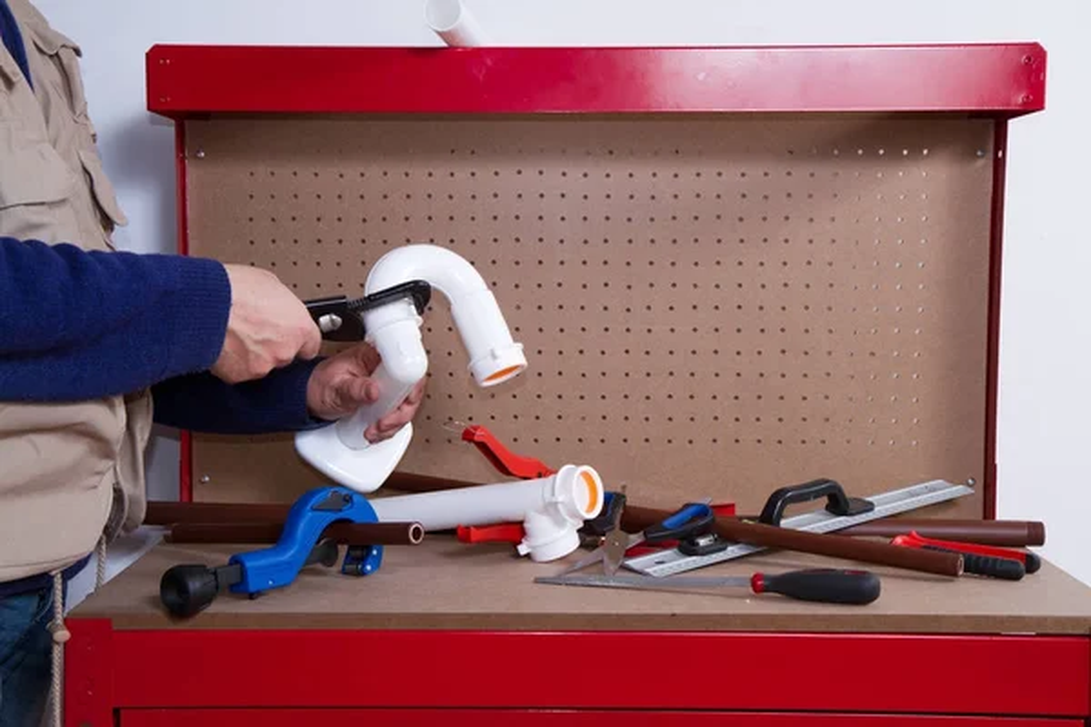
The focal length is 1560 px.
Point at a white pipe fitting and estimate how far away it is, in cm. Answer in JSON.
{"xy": [411, 360], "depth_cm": 130.5}
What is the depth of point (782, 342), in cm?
157.0
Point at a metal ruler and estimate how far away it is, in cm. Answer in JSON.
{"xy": [804, 524], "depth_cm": 143.1}
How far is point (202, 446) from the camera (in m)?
1.588
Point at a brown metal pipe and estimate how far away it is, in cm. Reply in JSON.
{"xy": [811, 542], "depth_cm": 131.7}
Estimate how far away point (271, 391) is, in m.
1.421
